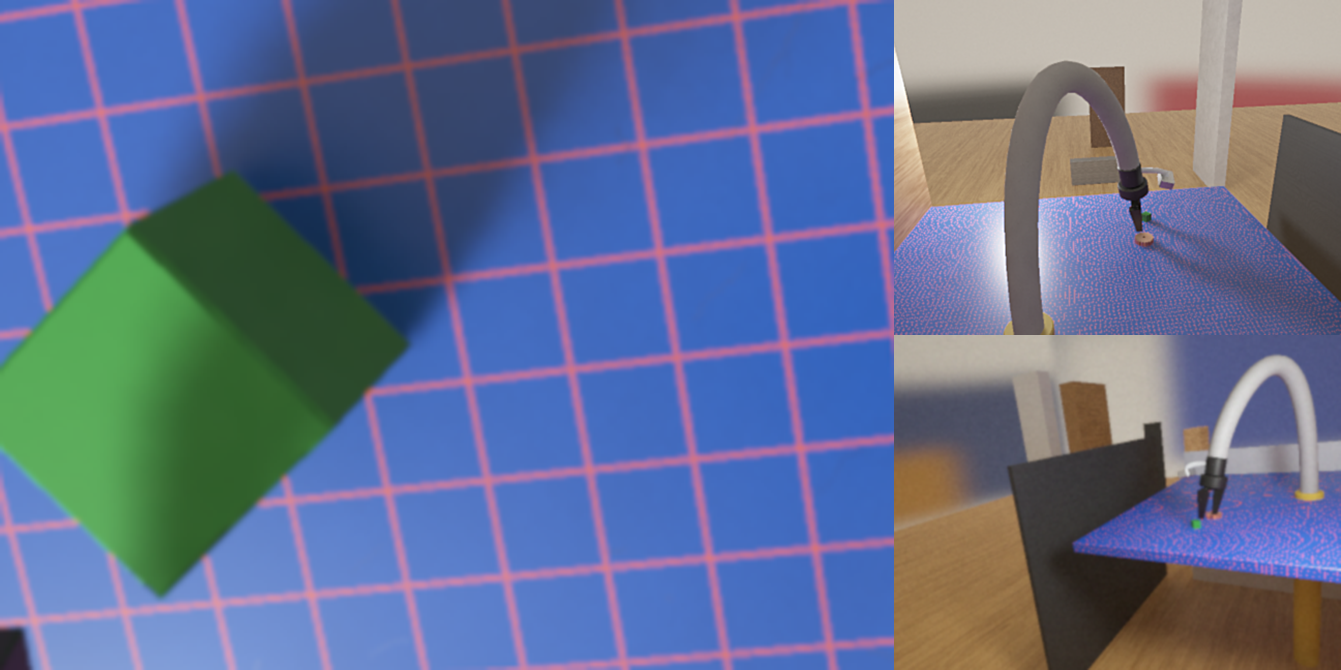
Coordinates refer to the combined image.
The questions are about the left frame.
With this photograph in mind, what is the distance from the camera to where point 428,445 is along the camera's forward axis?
15.6 cm

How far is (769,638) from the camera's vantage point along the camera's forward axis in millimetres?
153

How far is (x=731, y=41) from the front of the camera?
0.138 m

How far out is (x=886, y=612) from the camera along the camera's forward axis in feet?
0.490

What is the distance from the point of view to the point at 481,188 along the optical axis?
0.484 feet
